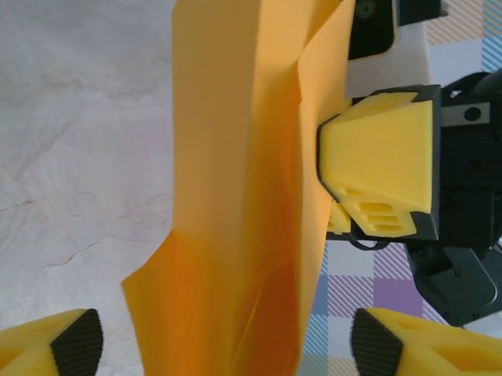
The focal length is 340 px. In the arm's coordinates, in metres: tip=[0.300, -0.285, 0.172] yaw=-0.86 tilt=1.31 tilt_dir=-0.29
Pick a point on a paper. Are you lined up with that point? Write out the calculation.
Paper: at (236, 205)
Where the gripper would land if it went straight down: (225, 325)
Error right in the image ≈ -0.002 m
Error up in the image ≈ 0.032 m
Image right, in the arm's axes = (cos(yaw), sin(yaw)) = (cos(-0.86), sin(-0.86)) = (0.652, -0.758)
Image up, in the arm's axes = (-sin(yaw), cos(yaw)) = (0.758, 0.652)
Move = error right · image right + error up · image up = -0.002 · (0.652, -0.758) + 0.032 · (0.758, 0.652) = (0.023, 0.022) m
New position = tip + move = (0.300, -0.285) + (0.023, 0.022) = (0.323, -0.263) m
Length of the move = √(0.023² + 0.022²) = 0.032 m
Lined up (within 0.02 m)? 0.032 ≥ 0.02, so no
